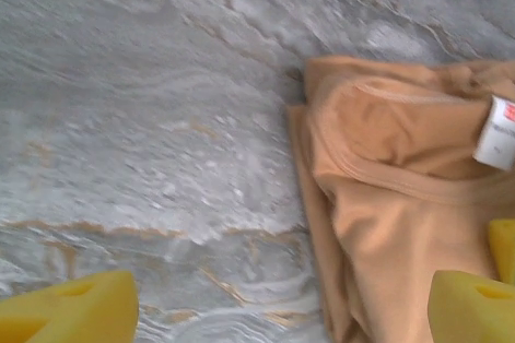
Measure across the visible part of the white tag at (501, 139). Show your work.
Actual span: about 3.4 cm
Opposite edges: (493, 165), (514, 103)
Span in pixels = sqrt((514 - 493)^2 + (165 - 103)^2) = 65 px
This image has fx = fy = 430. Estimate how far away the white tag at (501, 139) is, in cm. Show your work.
Distance = focal length * actual span / span in pixels = 430 * 3.4 / 65 = 22.5 cm
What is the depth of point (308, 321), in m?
0.21
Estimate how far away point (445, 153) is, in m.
0.22
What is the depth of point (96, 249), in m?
0.18
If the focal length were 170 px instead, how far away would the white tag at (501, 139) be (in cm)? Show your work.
Distance = focal length * actual span / span in pixels = 170 * 3.4 / 65 = 8.9 cm
